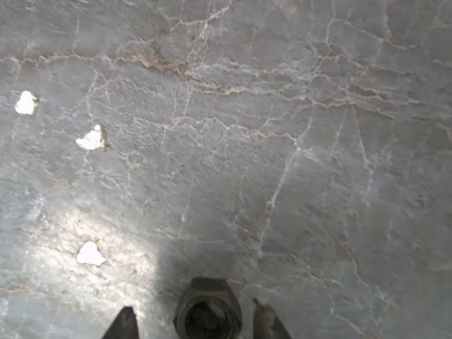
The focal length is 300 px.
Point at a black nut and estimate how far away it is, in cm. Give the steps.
Pixel: (208, 317)
Opposite edges: (175, 314), (241, 319)
Apparent span = √((241 − 175)² + (319 − 314)²) = 66 px
True span ≈ 2.2 cm
Depth = focal length × true span ÷ apparent span = 300 × 2.2 ÷ 66 = 10.0 cm
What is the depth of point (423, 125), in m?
0.104
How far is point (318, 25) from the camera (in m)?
0.107
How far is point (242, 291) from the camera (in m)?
0.110
